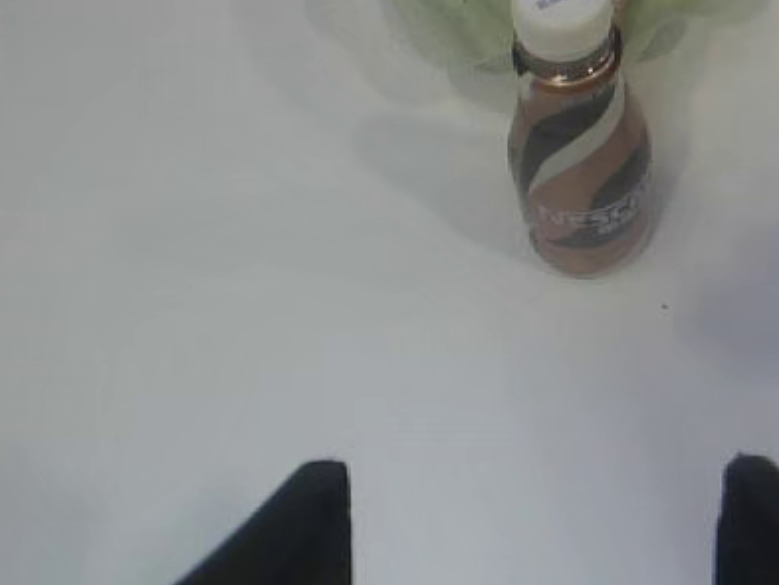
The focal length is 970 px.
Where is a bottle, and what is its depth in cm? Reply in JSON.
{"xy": [577, 135], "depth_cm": 34.5}
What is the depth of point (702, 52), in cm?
48.2
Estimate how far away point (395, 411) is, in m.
0.424
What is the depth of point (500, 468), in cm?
40.7
